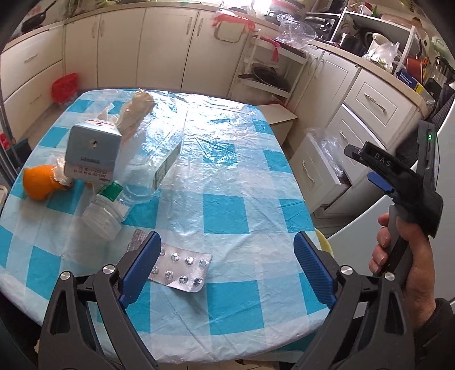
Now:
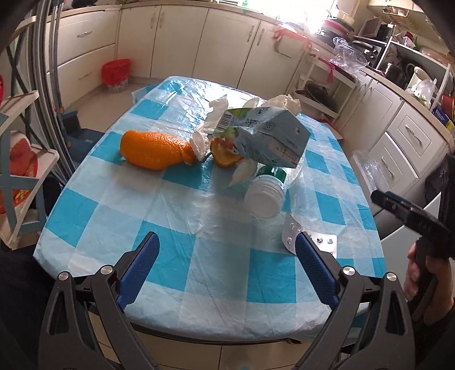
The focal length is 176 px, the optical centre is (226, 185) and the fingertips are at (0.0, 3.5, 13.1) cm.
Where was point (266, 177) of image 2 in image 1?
[95, 197]
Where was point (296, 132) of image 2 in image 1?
[92, 145]
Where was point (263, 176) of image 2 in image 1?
[96, 195]
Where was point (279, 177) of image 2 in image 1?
[110, 194]
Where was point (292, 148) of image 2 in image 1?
[92, 165]
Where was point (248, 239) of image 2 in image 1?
[99, 260]
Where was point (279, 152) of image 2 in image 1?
[79, 173]
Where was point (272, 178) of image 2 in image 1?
[98, 197]
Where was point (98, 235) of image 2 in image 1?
[13, 259]
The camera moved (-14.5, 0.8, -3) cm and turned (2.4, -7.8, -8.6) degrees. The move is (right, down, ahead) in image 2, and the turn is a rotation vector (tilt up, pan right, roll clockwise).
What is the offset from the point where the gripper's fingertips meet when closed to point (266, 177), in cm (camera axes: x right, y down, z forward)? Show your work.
Same point in image 1: (95, 197)
Lens distortion: too large to triangulate
Estimated depth ≈ 17.9 cm
Right of the camera = (x − centre x) × depth / focal length = (266 − 226) × 17.9 / 176 = 4.1 cm
Down from the camera = (y − centre y) × depth / focal length = (177 − 185) × 17.9 / 176 = -0.8 cm
From the fingertips = (right, down, depth) − fingertips = (4.1, -0.8, 17.9) − (0.0, 3.5, 13.1) = (4.1, -4.3, 4.8) cm
If I closed now, would that point be between the fingertips? no
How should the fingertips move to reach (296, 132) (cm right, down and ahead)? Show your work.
Same point in image 1: (92, 145)
Lens distortion: too large to triangulate
Estimated depth ≈ 14.8 cm
Right of the camera ≈ 6.4 cm
Down from the camera ≈ -4.8 cm
From the fingertips = (right, down, depth) − fingertips = (6.4, -4.8, 14.8) − (0.0, 3.5, 13.1) = (6.4, -8.3, 1.7) cm
If I closed now, would that point be between the fingertips? no
